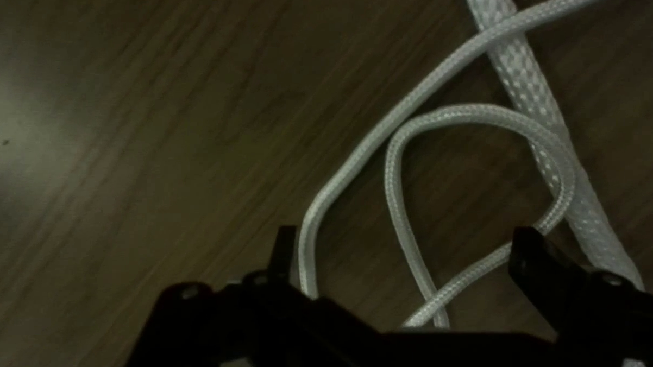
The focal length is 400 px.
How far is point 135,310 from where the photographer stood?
0.184 metres

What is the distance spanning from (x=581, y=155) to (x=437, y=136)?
0.061 meters

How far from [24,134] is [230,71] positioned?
3.46 inches

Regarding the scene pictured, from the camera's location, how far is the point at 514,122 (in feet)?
0.489

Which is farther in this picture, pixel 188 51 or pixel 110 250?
pixel 110 250

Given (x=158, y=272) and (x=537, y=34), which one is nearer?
(x=537, y=34)

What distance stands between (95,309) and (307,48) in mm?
150

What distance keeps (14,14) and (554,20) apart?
7.92 inches

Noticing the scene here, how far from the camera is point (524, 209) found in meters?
0.170

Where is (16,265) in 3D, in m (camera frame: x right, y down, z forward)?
(-0.137, 0.036, 0.178)

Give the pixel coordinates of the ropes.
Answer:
(356,162)

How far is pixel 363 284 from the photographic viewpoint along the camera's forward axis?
0.587 ft

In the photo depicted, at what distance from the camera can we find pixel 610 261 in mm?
162

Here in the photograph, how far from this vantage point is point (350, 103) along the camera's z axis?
15.9cm

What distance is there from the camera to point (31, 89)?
15.8 centimetres

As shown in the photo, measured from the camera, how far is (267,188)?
0.552 ft

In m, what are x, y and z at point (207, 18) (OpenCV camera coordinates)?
(-0.045, -0.063, 0.153)
